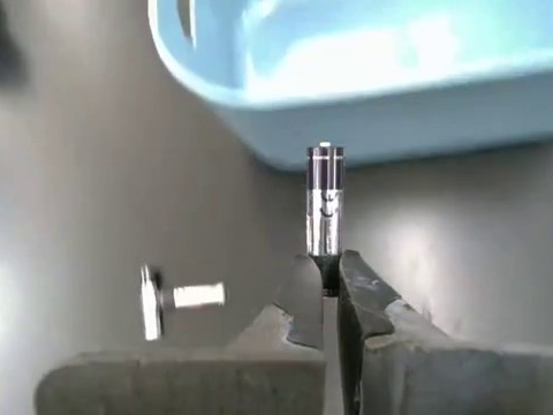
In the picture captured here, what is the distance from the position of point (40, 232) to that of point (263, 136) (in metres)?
0.20

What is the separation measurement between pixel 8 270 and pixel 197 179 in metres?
0.16

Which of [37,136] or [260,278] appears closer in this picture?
[260,278]

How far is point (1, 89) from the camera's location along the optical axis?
0.33 metres

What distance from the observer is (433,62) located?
0.27 m

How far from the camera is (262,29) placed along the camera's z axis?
29.9 cm

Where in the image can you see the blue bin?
[387, 69]

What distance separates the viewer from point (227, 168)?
27.5 centimetres

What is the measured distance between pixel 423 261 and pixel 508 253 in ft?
0.17

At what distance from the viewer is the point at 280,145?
203 millimetres

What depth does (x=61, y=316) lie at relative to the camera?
0.26 m

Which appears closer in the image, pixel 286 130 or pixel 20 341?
pixel 286 130

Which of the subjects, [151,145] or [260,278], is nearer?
[260,278]

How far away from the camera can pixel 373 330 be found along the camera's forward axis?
0.06 metres

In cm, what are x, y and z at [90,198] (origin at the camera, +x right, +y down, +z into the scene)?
(-14.2, -0.7, 28.4)

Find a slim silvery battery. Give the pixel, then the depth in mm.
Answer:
(324, 189), 106 mm

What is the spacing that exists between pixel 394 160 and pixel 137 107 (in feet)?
0.67

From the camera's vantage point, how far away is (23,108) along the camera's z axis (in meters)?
0.32

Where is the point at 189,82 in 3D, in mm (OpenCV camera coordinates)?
(-36, -52, 155)
